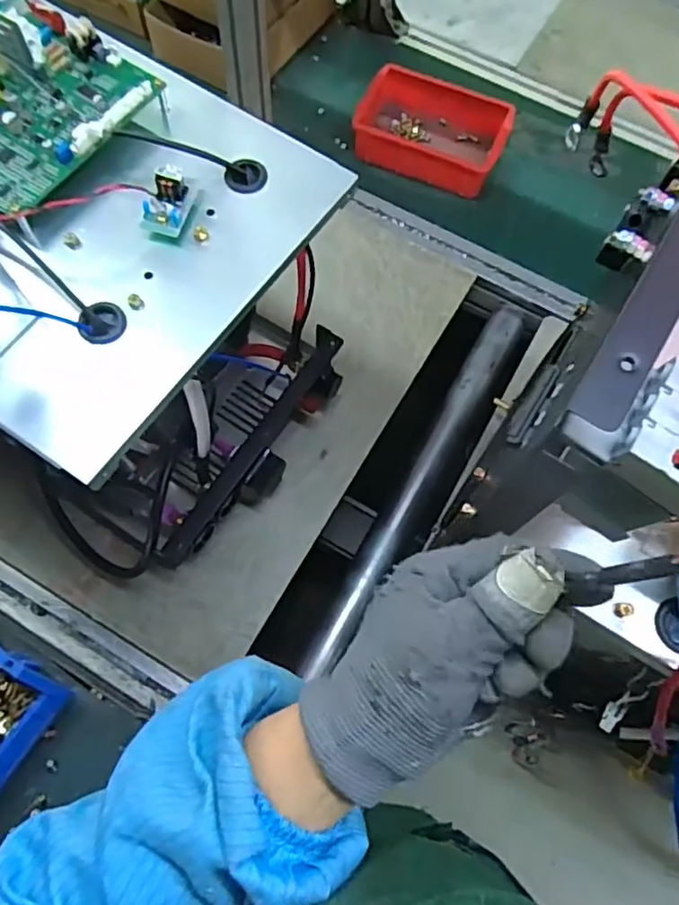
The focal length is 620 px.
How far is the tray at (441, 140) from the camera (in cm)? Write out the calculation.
Opposite edges: (357, 105), (501, 156)
True size: about 21.7 cm
Apparent size = sqrt((501 - 357)^2 + (156 - 105)^2) = 153 px
Depth = focal length * true size / apparent size = 620 * 21.7 / 153 = 87.9 cm
